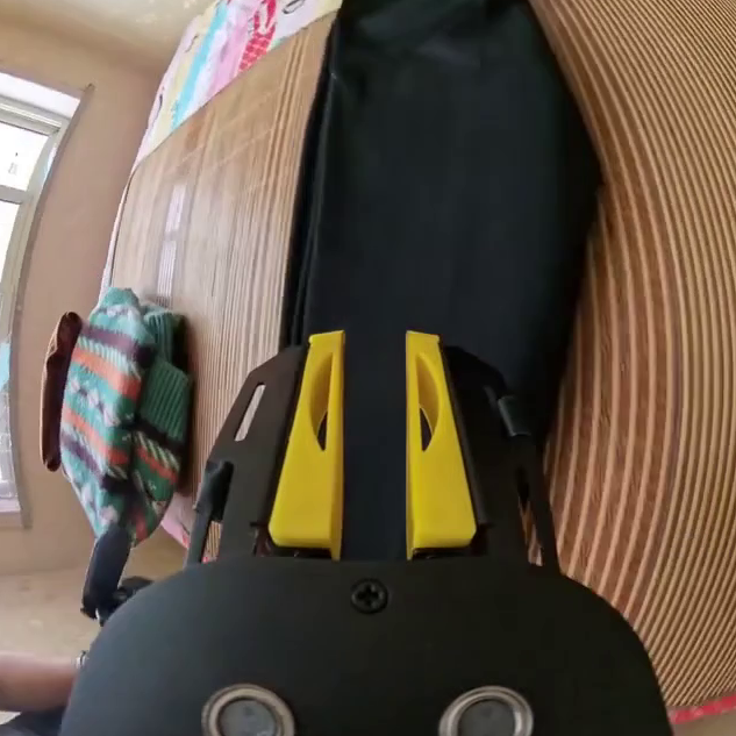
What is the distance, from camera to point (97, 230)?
100.3cm

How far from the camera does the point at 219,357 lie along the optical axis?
42.1cm

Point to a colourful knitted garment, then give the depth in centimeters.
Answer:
(119,427), 38.1 centimeters

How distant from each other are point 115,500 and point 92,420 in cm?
13.2

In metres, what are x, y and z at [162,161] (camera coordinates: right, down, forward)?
(-0.519, -0.507, 0.600)

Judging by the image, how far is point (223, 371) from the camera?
1.360 feet

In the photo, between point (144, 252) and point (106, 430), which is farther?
point (144, 252)

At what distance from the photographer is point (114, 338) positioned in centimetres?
42.1

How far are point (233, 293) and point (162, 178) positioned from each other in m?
0.492

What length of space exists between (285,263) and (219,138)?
34.8cm

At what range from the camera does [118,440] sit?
1.245ft

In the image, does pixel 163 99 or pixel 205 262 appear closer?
pixel 205 262

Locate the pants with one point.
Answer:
(444, 183)

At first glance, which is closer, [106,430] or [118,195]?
[106,430]

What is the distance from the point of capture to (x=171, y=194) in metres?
0.540

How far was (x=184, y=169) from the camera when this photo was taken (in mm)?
516

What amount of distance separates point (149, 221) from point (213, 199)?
12.17 inches

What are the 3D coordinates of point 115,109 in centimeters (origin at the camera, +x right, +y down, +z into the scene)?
(-118.3, -116.6, 89.5)

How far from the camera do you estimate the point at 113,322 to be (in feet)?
1.443
